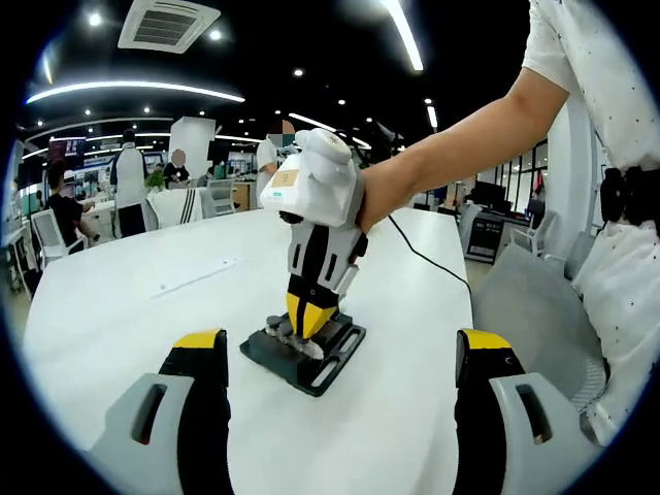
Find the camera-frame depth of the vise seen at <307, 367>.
22.4 centimeters

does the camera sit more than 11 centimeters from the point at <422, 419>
Yep

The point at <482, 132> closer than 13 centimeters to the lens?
Nope

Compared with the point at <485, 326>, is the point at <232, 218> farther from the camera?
Yep

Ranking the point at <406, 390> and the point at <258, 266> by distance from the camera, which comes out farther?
The point at <258, 266>

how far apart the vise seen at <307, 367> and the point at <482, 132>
33.0 centimeters

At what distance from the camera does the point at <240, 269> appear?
51.3 centimeters

